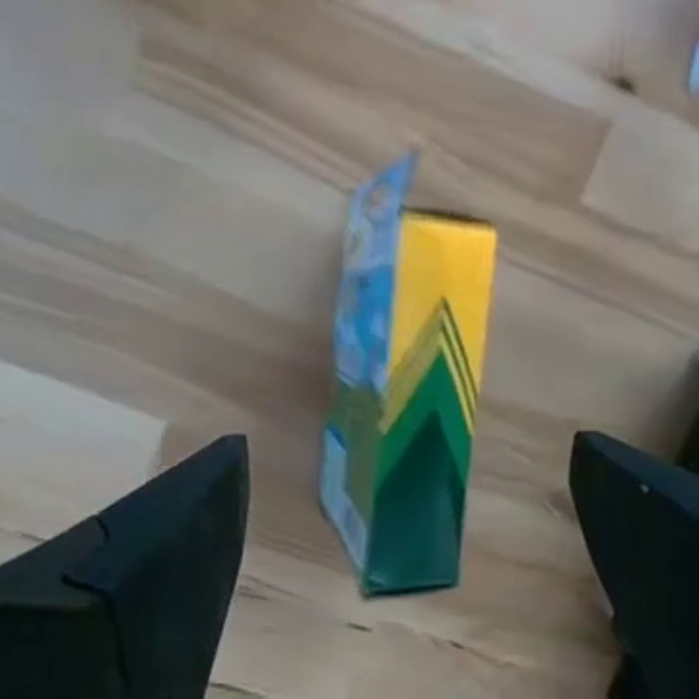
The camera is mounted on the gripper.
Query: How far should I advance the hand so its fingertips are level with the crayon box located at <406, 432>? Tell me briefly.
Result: To be level with the crayon box located at <406, 432>, the gripper must still advance 4.6cm.
